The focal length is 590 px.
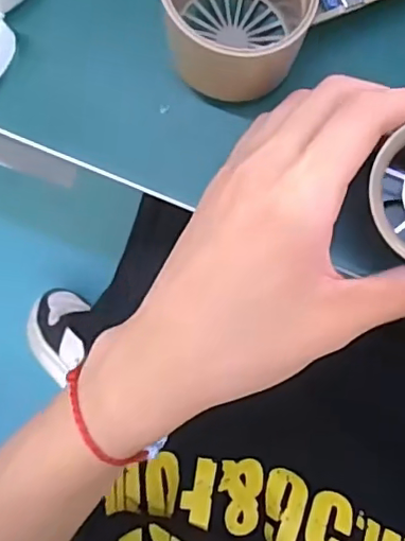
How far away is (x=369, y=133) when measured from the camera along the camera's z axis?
0.196 meters

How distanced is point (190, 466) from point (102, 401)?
15.6 cm

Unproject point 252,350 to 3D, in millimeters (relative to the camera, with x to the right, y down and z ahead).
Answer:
(19, 27, 212)

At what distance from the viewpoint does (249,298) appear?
203mm

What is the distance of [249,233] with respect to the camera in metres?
0.201

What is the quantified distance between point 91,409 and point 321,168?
0.122m

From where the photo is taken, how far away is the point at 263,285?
201 millimetres

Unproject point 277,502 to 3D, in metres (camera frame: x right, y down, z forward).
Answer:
(0.044, 0.127, 0.339)

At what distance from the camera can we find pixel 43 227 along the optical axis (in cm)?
118.2

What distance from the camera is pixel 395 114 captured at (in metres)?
0.197

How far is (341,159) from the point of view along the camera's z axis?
0.193 metres

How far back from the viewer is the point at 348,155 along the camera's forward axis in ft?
0.637

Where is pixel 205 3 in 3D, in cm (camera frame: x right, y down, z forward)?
(0.2, -11.8, 25.4)

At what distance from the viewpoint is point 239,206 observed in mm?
208
